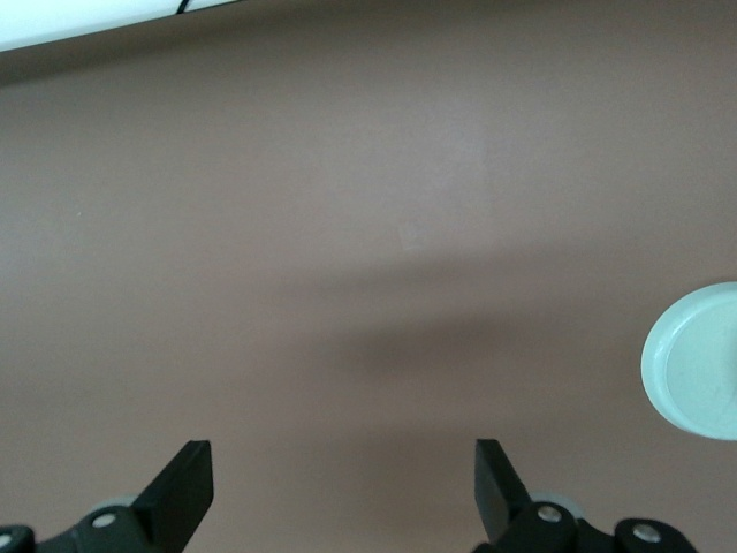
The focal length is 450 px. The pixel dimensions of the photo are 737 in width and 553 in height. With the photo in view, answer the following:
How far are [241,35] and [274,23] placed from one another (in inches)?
1.58

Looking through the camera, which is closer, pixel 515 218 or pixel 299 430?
pixel 515 218

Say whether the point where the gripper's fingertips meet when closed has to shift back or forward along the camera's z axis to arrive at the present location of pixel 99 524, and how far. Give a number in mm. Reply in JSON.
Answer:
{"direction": "back", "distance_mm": 63}

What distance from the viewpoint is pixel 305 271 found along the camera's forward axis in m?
0.533

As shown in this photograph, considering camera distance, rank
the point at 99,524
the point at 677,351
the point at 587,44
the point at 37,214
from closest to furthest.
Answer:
the point at 99,524, the point at 587,44, the point at 677,351, the point at 37,214

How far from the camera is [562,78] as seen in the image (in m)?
0.459

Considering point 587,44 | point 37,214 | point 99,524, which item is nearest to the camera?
point 99,524

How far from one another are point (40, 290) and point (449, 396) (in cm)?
54.9

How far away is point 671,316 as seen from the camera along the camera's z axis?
1.584 feet

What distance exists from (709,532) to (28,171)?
94.3 cm

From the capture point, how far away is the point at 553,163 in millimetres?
476

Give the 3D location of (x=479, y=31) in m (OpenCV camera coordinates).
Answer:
(0.112, -0.260, 0.461)

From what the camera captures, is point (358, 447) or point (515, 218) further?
point (358, 447)

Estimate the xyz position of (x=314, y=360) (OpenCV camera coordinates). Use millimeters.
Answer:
(-71, 97, 552)

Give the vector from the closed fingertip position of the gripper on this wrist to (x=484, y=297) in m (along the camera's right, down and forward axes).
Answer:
(0.139, -0.044, 0.347)

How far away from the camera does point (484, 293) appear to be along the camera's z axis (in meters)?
0.510

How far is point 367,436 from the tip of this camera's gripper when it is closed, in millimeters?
420

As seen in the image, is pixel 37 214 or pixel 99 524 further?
pixel 37 214

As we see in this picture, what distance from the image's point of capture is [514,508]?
113 millimetres

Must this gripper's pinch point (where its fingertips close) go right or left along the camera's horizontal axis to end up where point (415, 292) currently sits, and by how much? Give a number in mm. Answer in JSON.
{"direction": "right", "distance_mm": 60}

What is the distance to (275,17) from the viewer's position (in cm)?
48.5

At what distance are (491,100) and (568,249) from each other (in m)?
0.181

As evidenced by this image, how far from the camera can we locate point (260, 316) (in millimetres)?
551

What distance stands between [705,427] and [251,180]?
589 millimetres

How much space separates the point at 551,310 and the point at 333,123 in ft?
1.059

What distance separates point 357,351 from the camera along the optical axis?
0.543 meters

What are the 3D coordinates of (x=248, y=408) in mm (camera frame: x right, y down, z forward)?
(-161, 165, 577)
